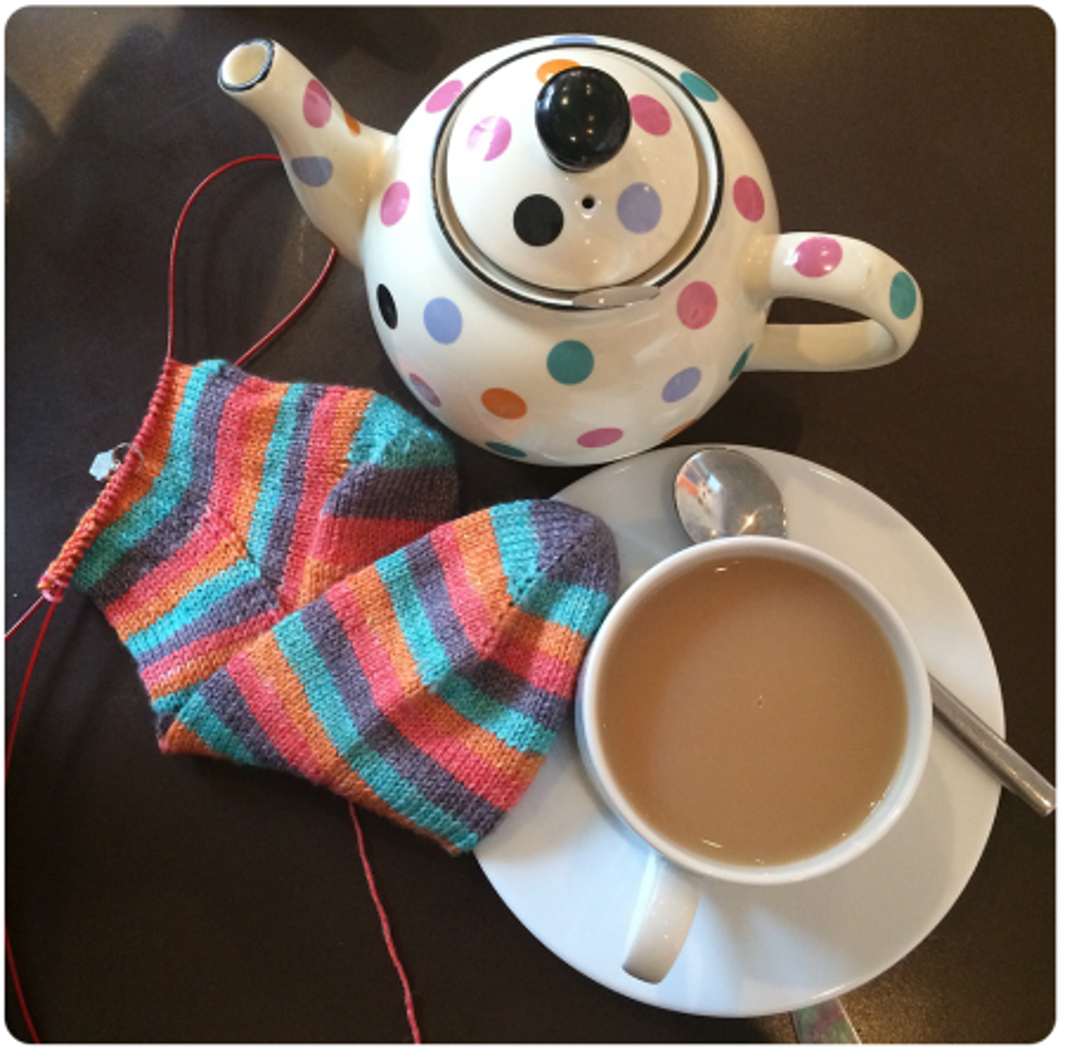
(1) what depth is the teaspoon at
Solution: Approximately 36.2cm.
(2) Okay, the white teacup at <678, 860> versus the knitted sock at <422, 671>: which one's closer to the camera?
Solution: The white teacup.
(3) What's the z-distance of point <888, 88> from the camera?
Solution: Approximately 41.9cm.
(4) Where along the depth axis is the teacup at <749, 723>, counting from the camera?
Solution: Approximately 33.7cm.
